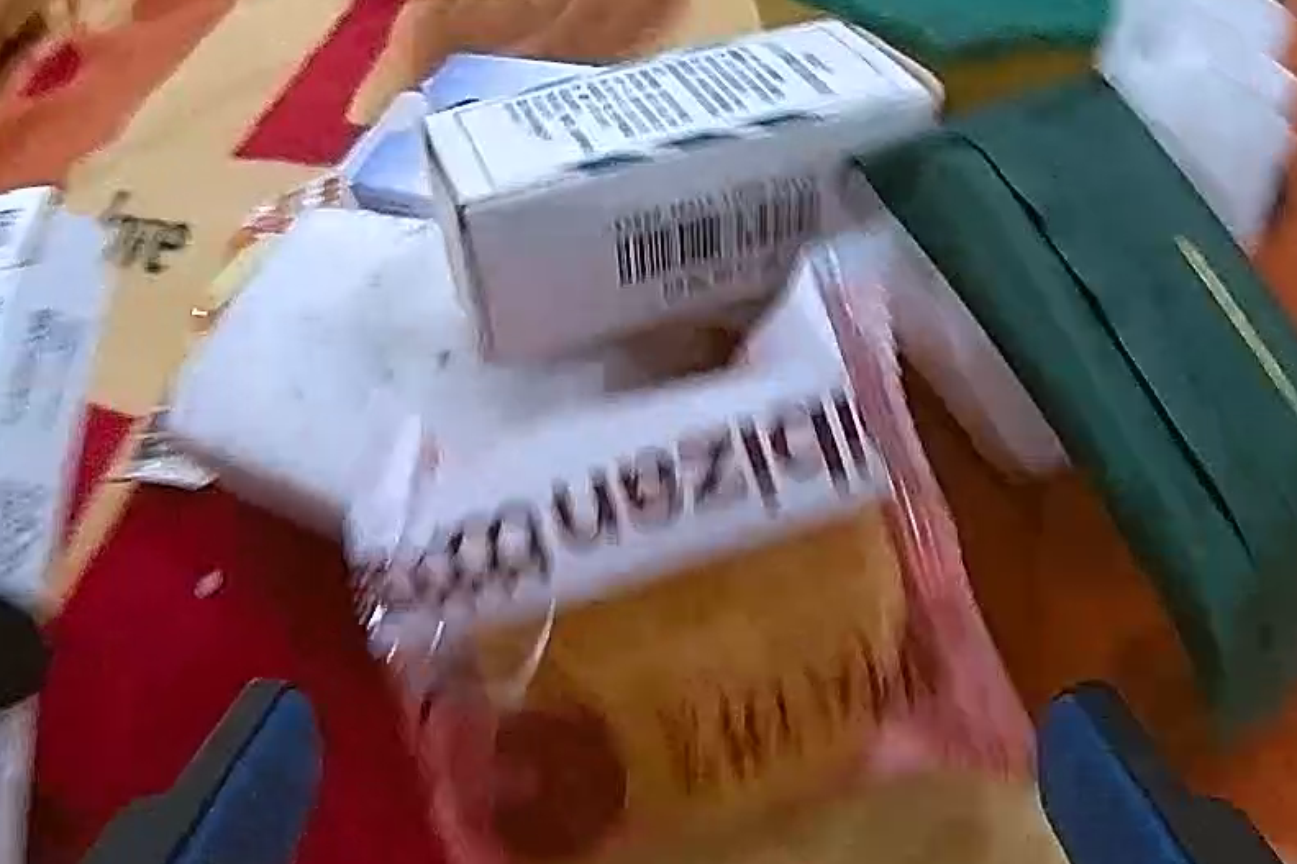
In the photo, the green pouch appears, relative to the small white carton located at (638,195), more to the right.
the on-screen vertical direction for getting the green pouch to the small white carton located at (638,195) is up
